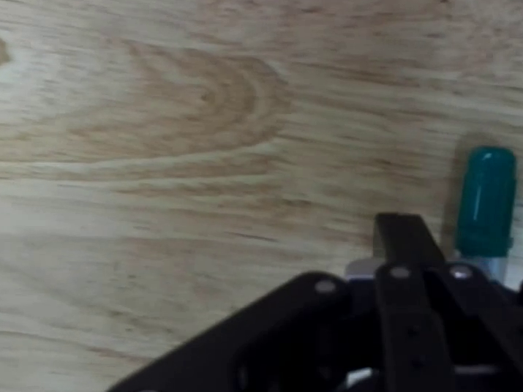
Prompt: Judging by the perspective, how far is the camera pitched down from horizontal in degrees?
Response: Roughly 79°

